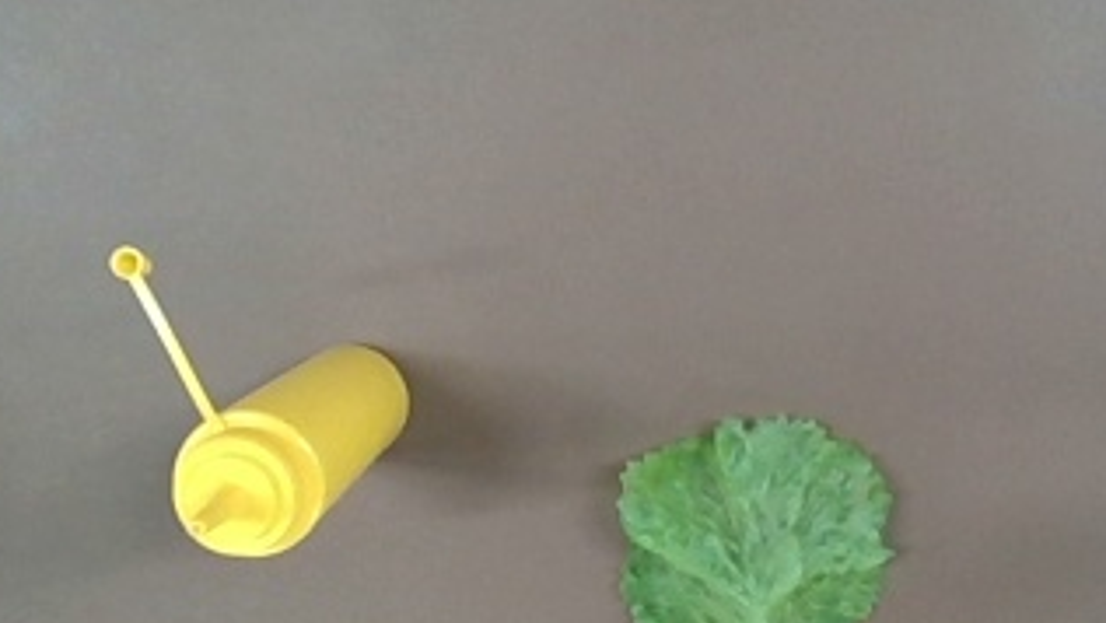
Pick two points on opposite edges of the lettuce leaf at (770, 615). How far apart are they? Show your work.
Actual span: about 10.0 cm
Edge pixels: (628, 612), (866, 618)
Apparent span = sqrt((866 - 628)^2 + (618 - 612)^2) = 238 px
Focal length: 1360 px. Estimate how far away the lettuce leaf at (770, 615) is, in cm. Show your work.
Depth = focal length * actual span / apparent span = 1360 * 10.0 / 238 = 57.1 cm
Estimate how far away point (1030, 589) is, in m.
0.57
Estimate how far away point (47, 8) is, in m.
0.53
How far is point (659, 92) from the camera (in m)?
0.54
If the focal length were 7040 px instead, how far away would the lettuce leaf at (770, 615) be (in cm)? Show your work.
Depth = focal length * actual span / apparent span = 7040 * 10.0 / 238 = 295.8 cm
